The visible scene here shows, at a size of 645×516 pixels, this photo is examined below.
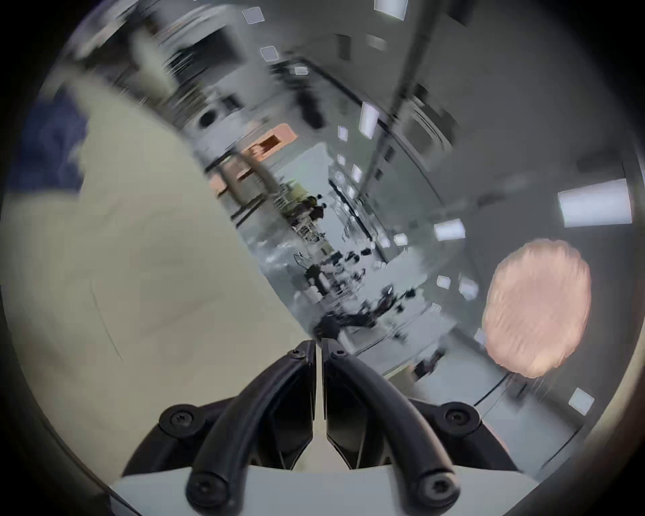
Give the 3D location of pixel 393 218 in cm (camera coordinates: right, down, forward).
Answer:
(295.3, -167.9, 748.4)

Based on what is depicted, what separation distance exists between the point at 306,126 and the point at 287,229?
4.582 m

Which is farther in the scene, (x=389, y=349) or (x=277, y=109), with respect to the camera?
(x=277, y=109)

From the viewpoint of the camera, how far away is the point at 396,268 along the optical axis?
234.58 inches

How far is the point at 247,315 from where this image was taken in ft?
1.881

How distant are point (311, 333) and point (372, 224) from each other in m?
6.134

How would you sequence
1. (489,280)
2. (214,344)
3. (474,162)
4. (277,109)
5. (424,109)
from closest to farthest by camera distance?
(214,344)
(424,109)
(474,162)
(489,280)
(277,109)

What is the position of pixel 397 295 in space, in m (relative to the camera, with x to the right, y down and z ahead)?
(1.080, 0.533, 2.595)

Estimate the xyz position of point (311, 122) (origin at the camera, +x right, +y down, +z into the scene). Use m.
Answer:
(-0.458, -5.502, 6.481)

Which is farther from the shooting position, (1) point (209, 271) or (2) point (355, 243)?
(2) point (355, 243)

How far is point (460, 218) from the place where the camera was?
16.838 feet

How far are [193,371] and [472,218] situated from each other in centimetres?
658.4

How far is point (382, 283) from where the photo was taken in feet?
19.481

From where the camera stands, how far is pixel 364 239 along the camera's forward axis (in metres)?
7.562

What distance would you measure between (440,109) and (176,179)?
4.523m

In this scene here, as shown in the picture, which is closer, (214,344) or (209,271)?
(214,344)

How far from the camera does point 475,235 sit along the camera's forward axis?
4799 mm

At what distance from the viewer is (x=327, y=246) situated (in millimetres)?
7528

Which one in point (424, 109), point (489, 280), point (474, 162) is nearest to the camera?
point (424, 109)

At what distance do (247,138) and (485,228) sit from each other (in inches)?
357.93

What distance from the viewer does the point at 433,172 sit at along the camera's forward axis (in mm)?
5173

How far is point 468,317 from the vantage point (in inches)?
259.87

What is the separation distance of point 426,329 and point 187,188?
332.2 centimetres
